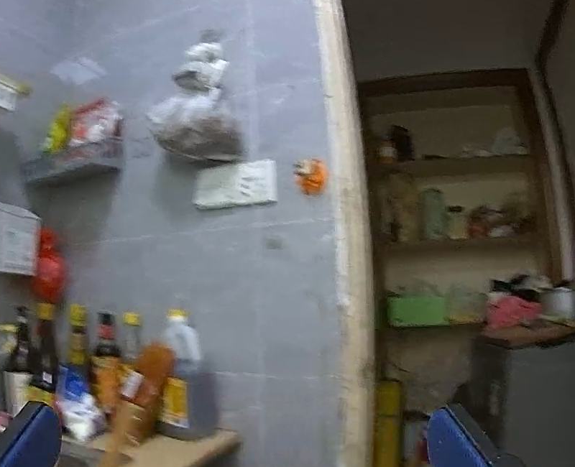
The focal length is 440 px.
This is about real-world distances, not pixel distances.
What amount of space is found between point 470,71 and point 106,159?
181.8cm

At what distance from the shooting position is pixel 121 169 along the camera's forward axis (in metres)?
1.013

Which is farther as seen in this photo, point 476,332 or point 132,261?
point 476,332

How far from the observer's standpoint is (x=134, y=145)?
3.319 feet

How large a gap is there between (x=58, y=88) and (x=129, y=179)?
430 mm

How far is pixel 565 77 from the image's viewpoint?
152.7 cm

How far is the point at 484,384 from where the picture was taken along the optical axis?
1.237 m

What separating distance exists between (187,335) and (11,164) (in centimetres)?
63.3

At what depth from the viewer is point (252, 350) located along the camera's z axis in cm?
84.9

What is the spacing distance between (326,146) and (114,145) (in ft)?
1.632

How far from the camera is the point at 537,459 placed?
0.946m

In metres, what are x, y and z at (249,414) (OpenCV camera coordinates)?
(-0.072, 0.362, 0.830)

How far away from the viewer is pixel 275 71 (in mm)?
929

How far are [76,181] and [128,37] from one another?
0.425 metres

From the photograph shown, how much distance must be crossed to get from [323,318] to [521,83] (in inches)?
71.08

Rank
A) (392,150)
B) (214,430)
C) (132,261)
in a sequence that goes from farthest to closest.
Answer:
(392,150)
(132,261)
(214,430)

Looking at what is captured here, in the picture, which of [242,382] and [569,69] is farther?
[569,69]

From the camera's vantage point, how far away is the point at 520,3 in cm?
160.5

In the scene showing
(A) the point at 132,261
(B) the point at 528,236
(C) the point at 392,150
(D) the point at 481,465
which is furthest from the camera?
(C) the point at 392,150

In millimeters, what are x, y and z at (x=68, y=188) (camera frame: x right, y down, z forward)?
(-570, -129, 1061)

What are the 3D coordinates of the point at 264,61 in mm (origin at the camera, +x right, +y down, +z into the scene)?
(-43, -387, 940)

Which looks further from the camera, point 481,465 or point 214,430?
point 214,430

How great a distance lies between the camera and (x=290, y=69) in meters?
0.921
